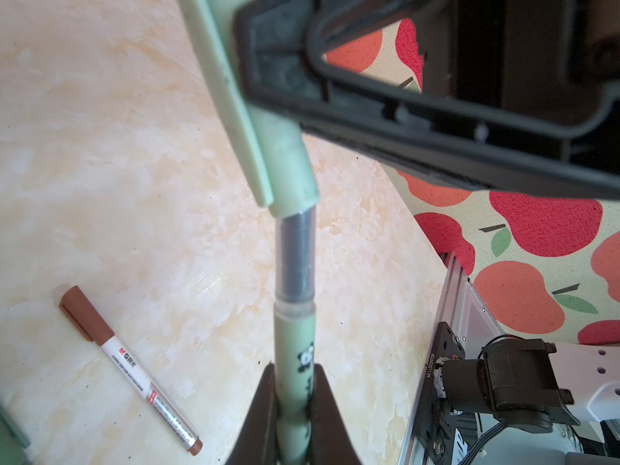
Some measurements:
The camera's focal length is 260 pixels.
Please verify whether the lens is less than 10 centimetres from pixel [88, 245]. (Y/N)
N
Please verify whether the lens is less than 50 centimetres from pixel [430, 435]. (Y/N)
Y
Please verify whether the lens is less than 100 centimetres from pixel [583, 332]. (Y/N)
Y
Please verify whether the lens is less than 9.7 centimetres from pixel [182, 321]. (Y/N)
N
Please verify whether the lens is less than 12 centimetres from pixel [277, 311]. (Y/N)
Y
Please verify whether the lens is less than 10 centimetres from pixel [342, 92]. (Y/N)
Y
